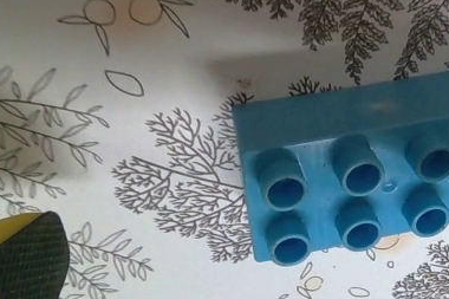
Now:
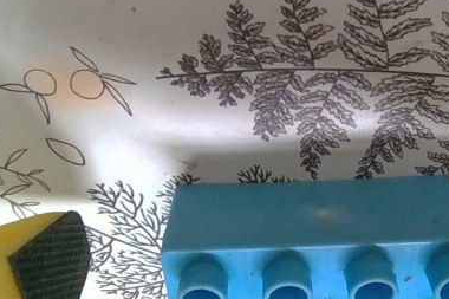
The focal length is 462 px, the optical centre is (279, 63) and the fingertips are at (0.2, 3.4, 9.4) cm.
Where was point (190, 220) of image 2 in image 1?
[257, 126]
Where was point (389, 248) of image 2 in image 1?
[443, 124]
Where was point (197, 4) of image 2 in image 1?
out of view
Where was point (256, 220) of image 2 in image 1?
[319, 118]
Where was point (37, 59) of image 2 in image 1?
out of view
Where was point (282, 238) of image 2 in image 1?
[349, 127]
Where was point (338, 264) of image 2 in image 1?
[399, 148]
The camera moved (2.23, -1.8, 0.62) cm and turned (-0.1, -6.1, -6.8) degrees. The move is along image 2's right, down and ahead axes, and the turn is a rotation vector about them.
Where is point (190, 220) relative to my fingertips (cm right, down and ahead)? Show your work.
Match in image 1: (257, 126)
Lens distortion: small
Corrected for the turn = (257, 126) rotated by (0.1, 6.1, 6.8) degrees = (299, 125)
Shift in x = 299 - 190 = 109 px
Pixels from centre = 299 - 279 = 20 px
Depth = (focal length * move right - pixels from centre * move ahead) / shift = (462 * 2.23 - 20 * 0.62) / 109 = (1030.26 - 12.4) / 109 = 1017.86 / 109 = 9.3 cm
Right of the camera = (x - centre x) * depth / focal length = (190 - 279) * 9.3 / 462 = -1.8 cm
Down from the camera = (y - centre y) * depth / focal length = (220 - 63) * 9.3 / 462 = 3.2 cm
From the fingertips = (right, down, depth) - fingertips = (-1.8, 3.2, 9.3) - (0.2, 3.4, 9.4) = (-2.0, -0.2, -0.1) cm
If I closed now, would that point be between the fingertips? yes
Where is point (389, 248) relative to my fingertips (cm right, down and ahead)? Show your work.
Match in image 1: (443, 124)
Lens distortion: small
Corrected for the turn = (443, 124) rotated by (0.1, 6.1, 6.8) degrees = (492, 149)
Shift in x = 492 - 389 = 103 px
Pixels from centre = 492 - 279 = 213 px
Depth = (focal length * move right - pixels from centre * move ahead) / shift = (462 * 2.23 - 213 * 0.62) / 103 = (1030.26 - 132.06) / 103 = 898.2 / 103 = 8.7 cm
Right of the camera = (x - centre x) * depth / focal length = (389 - 279) * 8.7 / 462 = 2.1 cm
Down from the camera = (y - centre y) * depth / focal length = (248 - 63) * 8.7 / 462 = 3.5 cm
From the fingertips = (right, down, depth) - fingertips = (2.1, 3.5, 8.7) - (0.2, 3.4, 9.4) = (1.9, 0.1, -0.7) cm
If I closed now, would that point be between the fingertips? yes
